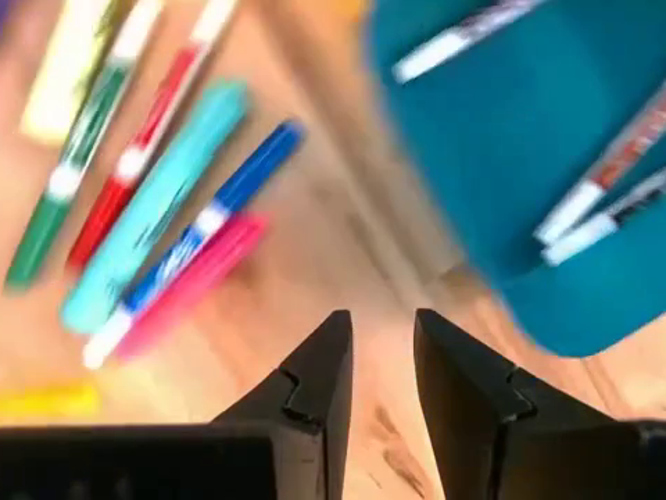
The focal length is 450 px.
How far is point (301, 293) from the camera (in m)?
0.200
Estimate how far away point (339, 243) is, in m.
0.197
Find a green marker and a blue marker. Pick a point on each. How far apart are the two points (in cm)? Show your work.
Green marker: pixel (111, 84), depth ~ 18.6 cm
Blue marker: pixel (235, 193), depth ~ 18.8 cm
Gap across the image ~ 6.9 cm
Depth gap = 18.8 - 18.6 = 0.2 cm
Straight-line distance = sqrt(gap across the image**2 + depth gap**2) = sqrt(6.9**2 + 0.2**2) = 6.9 cm
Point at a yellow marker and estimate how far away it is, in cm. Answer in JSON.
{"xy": [83, 34], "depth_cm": 18.0}
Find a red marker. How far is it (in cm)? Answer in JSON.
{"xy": [121, 185], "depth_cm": 18.9}
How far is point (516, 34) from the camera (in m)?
0.187
